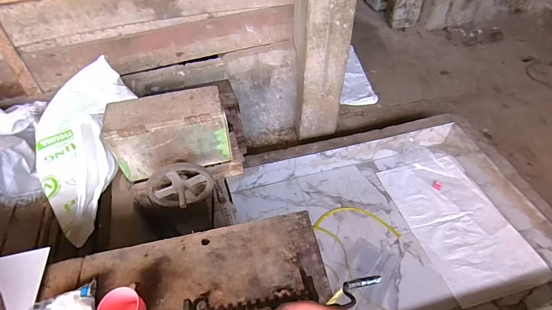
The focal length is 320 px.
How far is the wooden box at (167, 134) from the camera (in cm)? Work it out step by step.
Edges: (107, 145), (227, 120)
Real size ≈ 40.0 cm
Size in pixels = √((227 - 107)² + (145 - 120)²) = 123 px
Distance from the camera = focal length × real size / size in pixels = 320 × 40.0 / 123 = 104.1 cm
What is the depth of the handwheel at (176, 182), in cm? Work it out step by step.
Edges: (146, 184), (214, 184)
Real size ≈ 21.2 cm
Size in pixels = 214 - 146 = 68 px
Distance from the camera = focal length × real size / size in pixels = 320 × 21.2 / 68 = 99.8 cm
